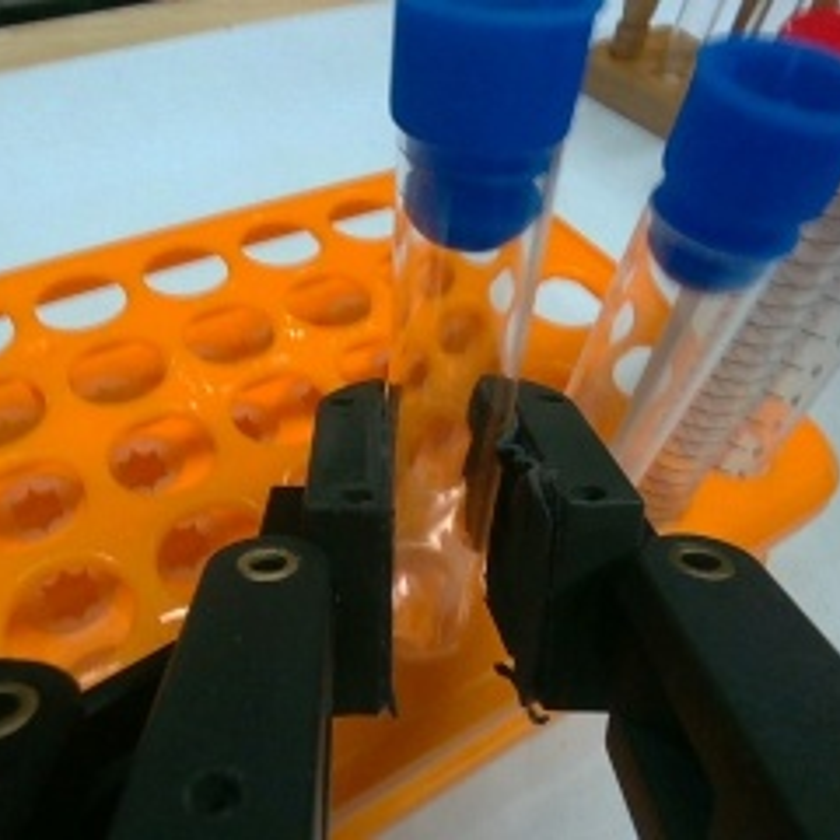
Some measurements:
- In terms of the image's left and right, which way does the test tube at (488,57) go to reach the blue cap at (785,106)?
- right
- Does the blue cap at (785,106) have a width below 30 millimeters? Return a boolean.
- true
